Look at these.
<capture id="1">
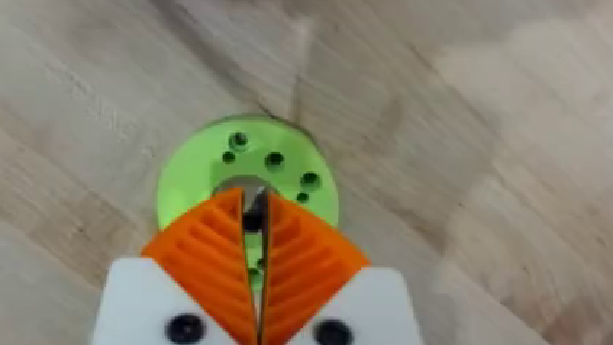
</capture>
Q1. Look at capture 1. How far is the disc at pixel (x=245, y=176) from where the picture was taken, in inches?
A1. I'd estimate 9.9 inches.

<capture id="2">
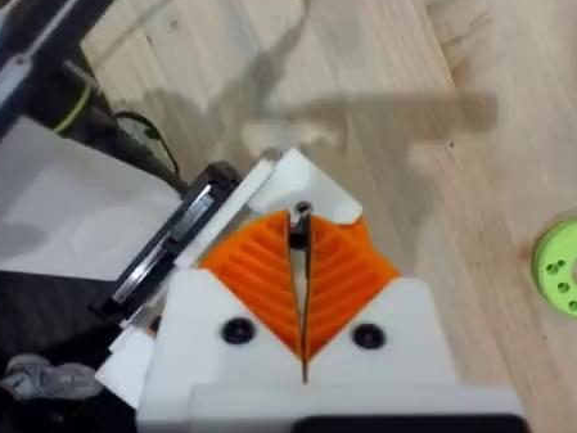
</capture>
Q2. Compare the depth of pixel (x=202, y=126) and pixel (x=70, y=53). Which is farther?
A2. That's pixel (x=202, y=126).

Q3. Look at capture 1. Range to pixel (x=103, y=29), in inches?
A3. Somewhere near 9.8 inches.

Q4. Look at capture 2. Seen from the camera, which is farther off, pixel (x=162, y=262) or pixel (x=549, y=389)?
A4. Pixel (x=549, y=389) is the more distant one.

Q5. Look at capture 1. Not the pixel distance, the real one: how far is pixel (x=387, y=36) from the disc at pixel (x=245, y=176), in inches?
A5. 3.7 inches

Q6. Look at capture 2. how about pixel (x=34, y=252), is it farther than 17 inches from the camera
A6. No

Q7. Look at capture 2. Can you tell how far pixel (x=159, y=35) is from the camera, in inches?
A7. About 16.4 inches.

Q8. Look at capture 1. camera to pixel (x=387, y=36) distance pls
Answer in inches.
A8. Estimated at 10.1 inches.

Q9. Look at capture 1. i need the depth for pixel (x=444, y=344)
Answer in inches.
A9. Maybe 11.9 inches.

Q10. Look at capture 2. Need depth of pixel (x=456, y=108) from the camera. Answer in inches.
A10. I'd say 15.6 inches.

